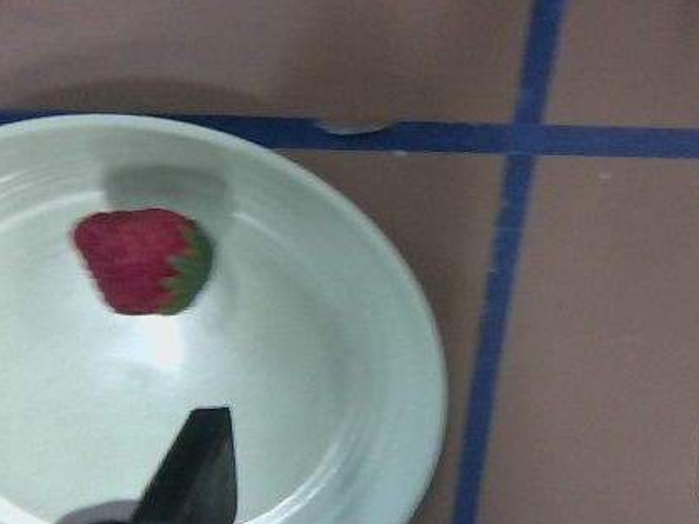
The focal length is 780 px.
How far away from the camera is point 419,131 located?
0.235m

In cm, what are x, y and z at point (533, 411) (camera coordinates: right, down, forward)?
(6.7, 5.5, 28.3)

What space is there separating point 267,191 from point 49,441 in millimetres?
119

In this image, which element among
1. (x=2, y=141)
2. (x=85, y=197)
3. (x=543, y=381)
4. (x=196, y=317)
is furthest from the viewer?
(x=543, y=381)

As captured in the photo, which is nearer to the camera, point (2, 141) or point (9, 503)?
point (2, 141)

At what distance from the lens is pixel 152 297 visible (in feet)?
0.740

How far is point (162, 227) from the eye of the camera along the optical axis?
0.723 ft

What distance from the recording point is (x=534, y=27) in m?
0.223

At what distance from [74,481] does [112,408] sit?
3.3cm

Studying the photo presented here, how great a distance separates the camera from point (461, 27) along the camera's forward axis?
222 mm

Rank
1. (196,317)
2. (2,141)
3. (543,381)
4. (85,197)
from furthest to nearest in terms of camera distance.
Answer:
(543,381) → (196,317) → (85,197) → (2,141)

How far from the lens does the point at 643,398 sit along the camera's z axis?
0.926 feet

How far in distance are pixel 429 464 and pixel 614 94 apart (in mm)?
133

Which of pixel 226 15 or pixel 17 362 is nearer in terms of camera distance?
pixel 226 15

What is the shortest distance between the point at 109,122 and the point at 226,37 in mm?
41

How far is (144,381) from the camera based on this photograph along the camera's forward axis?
0.858 ft

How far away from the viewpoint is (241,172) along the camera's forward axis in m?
0.220

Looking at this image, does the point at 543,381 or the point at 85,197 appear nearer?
the point at 85,197

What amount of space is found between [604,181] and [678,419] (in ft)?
0.343

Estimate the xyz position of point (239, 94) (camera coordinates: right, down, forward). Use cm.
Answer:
(-3.2, -4.9, 22.8)

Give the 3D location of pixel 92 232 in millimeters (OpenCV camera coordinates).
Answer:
(-68, -8, 213)

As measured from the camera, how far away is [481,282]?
0.848ft

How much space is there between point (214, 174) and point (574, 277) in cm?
12.3
